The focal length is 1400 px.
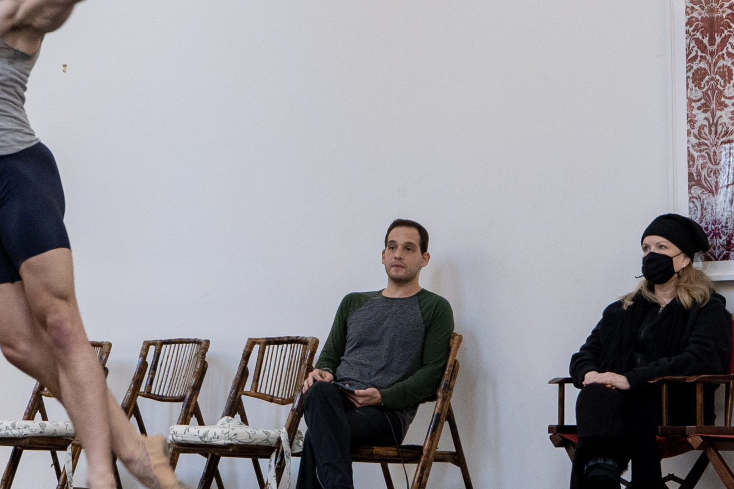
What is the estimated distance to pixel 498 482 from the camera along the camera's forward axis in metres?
5.08

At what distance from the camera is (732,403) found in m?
4.49

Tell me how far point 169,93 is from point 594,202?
7.44ft

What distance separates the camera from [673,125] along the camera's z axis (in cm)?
469

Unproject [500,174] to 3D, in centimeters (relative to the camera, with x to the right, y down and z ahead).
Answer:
(49, -26, 517)

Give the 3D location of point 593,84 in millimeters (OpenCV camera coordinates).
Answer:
(801, -567, 4923)

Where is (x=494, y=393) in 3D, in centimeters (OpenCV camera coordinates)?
(47, 54, 512)

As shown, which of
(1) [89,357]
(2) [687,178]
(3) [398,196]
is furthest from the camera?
(3) [398,196]

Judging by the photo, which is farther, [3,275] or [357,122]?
[357,122]

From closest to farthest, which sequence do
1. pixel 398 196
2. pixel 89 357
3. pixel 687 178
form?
pixel 89 357
pixel 687 178
pixel 398 196

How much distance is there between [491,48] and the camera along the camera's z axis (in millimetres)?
5222

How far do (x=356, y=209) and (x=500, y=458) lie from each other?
3.85 feet

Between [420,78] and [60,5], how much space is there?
9.20ft

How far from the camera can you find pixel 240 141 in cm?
603

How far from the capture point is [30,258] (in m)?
2.80

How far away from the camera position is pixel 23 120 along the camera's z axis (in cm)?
292

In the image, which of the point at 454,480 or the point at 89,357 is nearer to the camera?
the point at 89,357

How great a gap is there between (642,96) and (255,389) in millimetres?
1913

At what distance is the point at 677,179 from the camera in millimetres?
4679

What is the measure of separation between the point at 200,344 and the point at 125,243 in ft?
2.48

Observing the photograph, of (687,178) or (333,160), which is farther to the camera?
(333,160)

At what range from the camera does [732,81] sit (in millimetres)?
4593

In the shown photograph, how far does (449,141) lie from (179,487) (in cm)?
274
